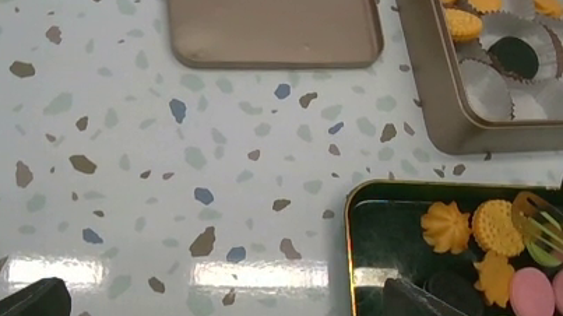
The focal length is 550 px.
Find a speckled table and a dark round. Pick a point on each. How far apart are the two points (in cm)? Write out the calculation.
Speckled table: at (77, 139), depth ≈ 40.7 cm
Dark round: at (517, 56), depth ≈ 49.2 cm
Offset across the image ≈ 38.2 cm
Depth offset = 49.2 - 40.7 = 8.5 cm
Total distance = √(offset across the image² + depth offset²) = √(38.2² + 8.5²) = 39.1 cm
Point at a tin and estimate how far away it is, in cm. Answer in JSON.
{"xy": [419, 55], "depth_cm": 46.9}
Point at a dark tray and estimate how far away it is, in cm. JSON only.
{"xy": [384, 243], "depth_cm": 42.3}
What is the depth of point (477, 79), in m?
0.473
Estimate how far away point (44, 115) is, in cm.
40.8
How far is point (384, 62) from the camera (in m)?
0.481
